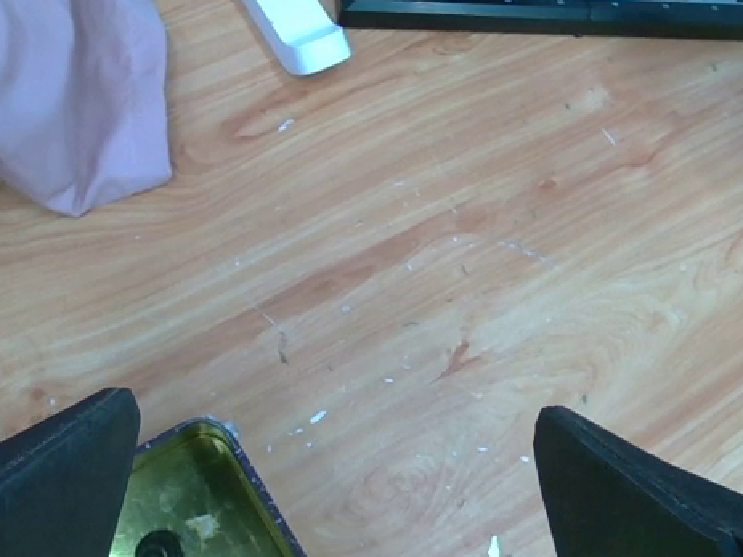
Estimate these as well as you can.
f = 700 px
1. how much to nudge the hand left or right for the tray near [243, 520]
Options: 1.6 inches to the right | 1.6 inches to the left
1.6 inches to the left
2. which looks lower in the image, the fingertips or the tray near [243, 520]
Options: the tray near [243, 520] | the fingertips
the tray near [243, 520]
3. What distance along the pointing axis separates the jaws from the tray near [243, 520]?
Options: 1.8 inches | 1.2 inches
1.8 inches
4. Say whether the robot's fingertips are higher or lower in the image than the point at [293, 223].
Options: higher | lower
lower
